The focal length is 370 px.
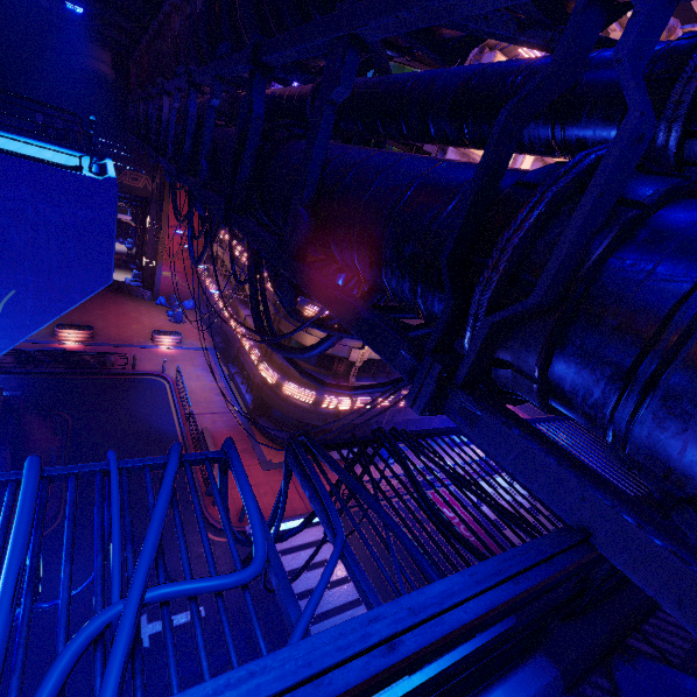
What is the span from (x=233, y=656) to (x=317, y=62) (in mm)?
7813

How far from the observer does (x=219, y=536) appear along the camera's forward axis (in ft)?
53.9

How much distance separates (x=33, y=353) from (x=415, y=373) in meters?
27.6

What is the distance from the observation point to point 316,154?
3.66 metres

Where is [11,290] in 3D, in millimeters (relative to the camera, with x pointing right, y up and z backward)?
(-8676, 1473, -9394)

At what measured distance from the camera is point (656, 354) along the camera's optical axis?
5.33ft

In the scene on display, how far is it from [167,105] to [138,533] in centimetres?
1650

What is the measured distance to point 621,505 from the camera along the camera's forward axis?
150cm

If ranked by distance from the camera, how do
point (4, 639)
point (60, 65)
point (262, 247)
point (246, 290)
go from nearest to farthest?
point (4, 639), point (262, 247), point (246, 290), point (60, 65)

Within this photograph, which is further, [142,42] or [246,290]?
[246,290]

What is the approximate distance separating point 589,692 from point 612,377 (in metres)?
2.19

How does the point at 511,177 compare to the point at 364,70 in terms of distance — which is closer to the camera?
the point at 511,177

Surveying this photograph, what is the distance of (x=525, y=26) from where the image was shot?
3.04m

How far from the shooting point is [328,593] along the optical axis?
15.7 metres

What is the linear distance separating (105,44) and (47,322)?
27000 mm

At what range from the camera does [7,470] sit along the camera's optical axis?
45.0ft

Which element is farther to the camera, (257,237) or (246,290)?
(246,290)

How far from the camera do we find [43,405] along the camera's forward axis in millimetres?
18604

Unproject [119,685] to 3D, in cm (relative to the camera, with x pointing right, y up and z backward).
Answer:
(-108, -159, -169)

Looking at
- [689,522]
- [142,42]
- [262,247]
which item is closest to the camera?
[689,522]

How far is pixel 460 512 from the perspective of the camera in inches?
909

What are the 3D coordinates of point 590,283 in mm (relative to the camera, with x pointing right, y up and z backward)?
(1170, 311, -1850)

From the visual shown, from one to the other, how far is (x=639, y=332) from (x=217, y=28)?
32.5 ft
